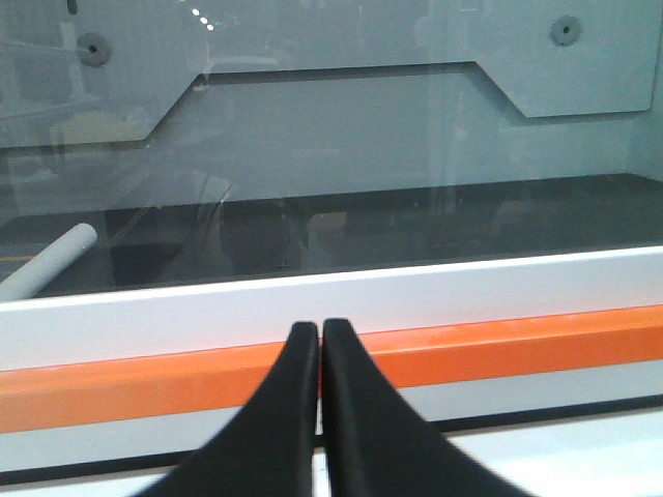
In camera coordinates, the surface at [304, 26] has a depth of 0.897 meters.
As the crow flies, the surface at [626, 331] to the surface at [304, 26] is 0.764 meters.
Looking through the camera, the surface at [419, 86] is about 0.965 meters away.
